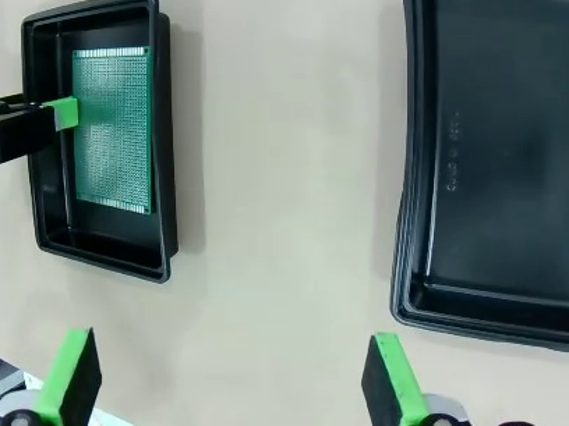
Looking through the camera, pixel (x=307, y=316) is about 32 cm away.
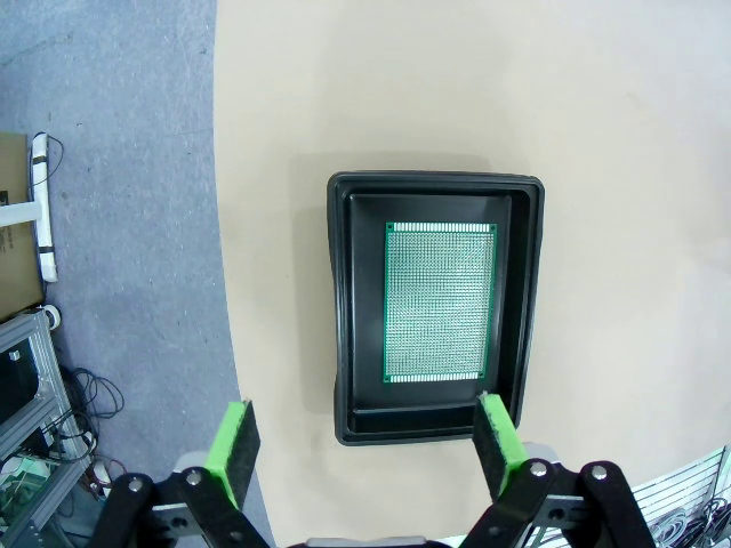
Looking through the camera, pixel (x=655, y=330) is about 32 cm away.
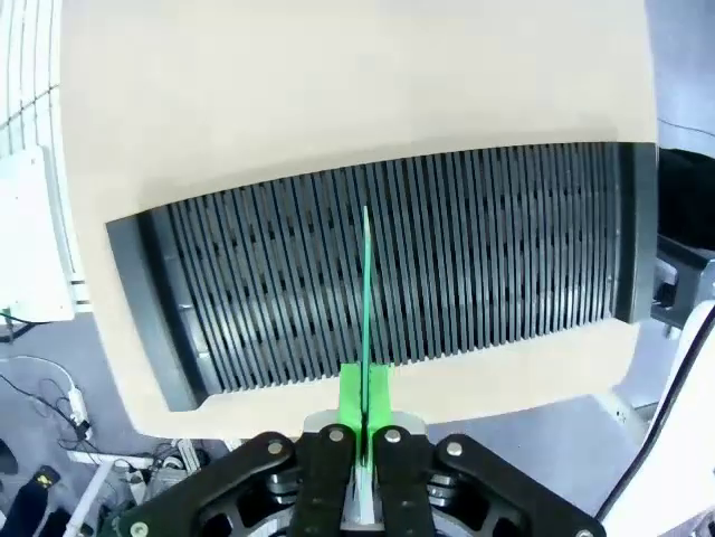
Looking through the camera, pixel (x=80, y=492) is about 157 cm away.
